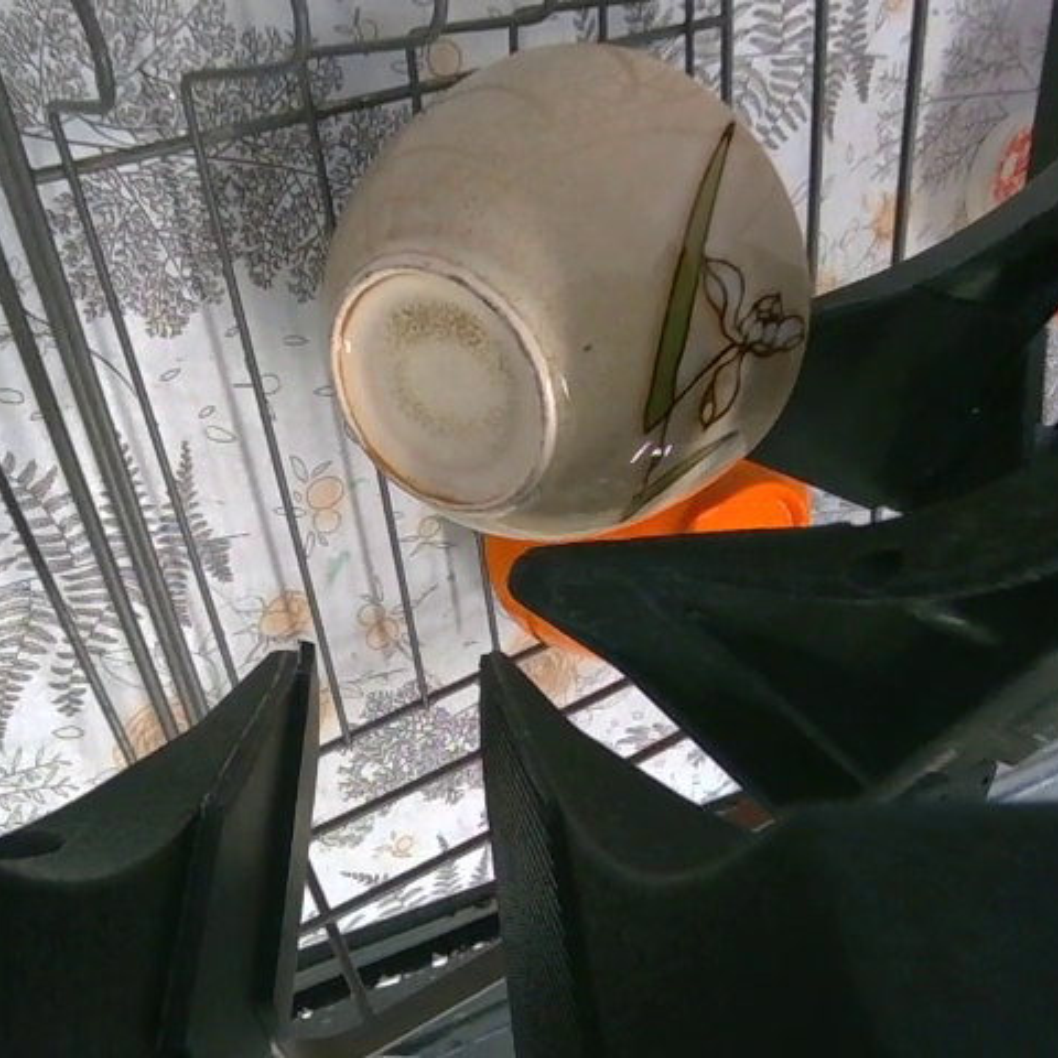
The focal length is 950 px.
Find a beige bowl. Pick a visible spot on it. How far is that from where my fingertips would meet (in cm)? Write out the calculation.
Where the fingertips would meet: at (391, 659), depth ≈ 14.9 cm
Beige bowl: at (567, 276), depth ≈ 17.8 cm
Forward = object depth - fingertip depth = 17.8 - 14.9 = 2.9 cm
Right of the fingertips ≈ 3.3 cm
Down from the fingertips ≈ -6.8 cm
Total distance = √(forward² + right² + down²) = √(2.9² + 3.3² + (-6.8)²) = 8.1 cm
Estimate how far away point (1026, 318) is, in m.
0.190
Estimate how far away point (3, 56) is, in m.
0.221
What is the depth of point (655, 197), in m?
0.179
